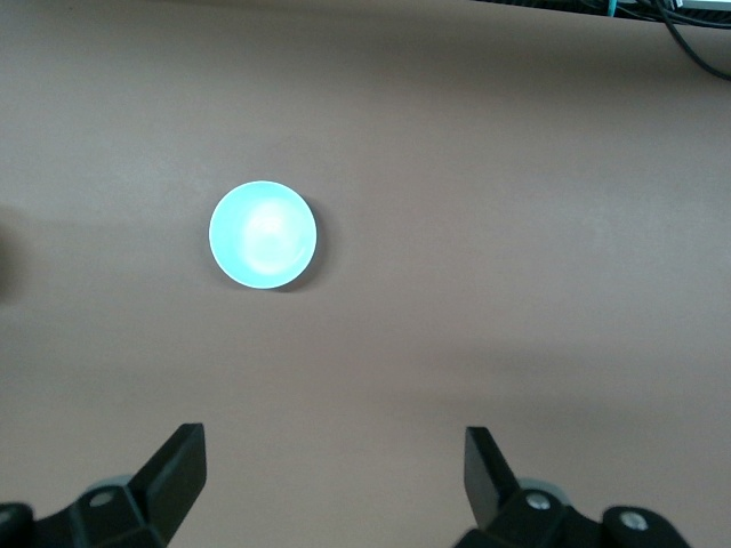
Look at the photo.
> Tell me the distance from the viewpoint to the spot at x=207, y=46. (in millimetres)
527
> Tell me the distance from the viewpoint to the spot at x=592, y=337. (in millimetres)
546
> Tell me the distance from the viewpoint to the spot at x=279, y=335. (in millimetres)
541
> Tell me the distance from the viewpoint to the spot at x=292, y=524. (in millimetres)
549
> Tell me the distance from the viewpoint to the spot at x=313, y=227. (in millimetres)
504
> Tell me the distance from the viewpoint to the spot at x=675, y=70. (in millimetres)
536
